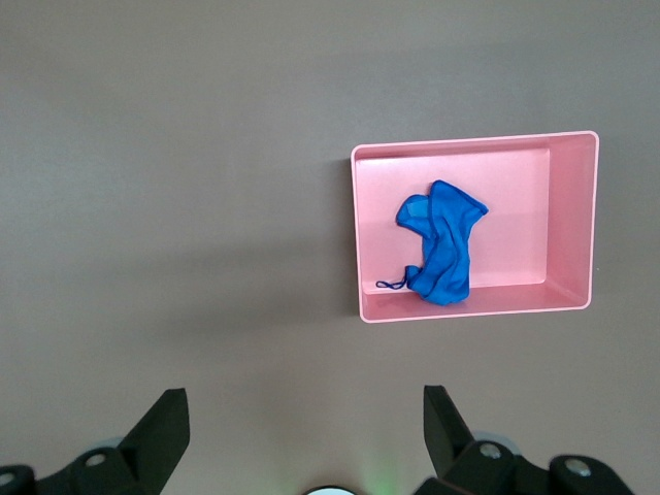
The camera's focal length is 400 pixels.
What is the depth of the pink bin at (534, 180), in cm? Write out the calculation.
Actual span ≈ 32.8 cm
Edges: (356, 234), (593, 219)
Span in pixels = sqrt((593 - 356)^2 + (234 - 219)^2) = 237 px
Distance from the camera = focal length * actual span / span in pixels = 400 * 32.8 / 237 = 55.4 cm
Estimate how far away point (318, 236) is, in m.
0.633
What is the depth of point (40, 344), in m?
0.671
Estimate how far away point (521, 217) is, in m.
0.623
